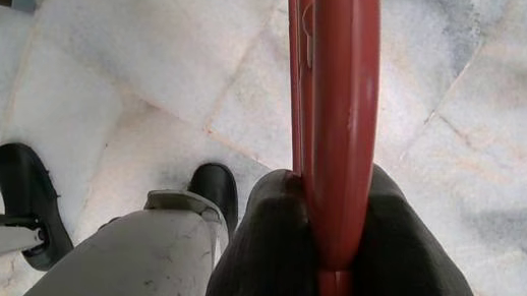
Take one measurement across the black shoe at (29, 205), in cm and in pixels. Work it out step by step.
Real span: about 7.7 cm
Edge pixels: (7, 215), (56, 194)
Span in the image = sqrt((56 - 7)^2 + (215 - 194)^2) = 53 px
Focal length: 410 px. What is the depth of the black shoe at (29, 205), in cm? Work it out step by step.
Distance from the camera = focal length * real span / span in the image = 410 * 7.7 / 53 = 59.6 cm
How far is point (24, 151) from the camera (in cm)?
60.2
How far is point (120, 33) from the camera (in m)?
0.58
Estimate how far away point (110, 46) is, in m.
0.59
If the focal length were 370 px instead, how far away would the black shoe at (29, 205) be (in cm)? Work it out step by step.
Distance from the camera = focal length * real span / span in the image = 370 * 7.7 / 53 = 53.8 cm
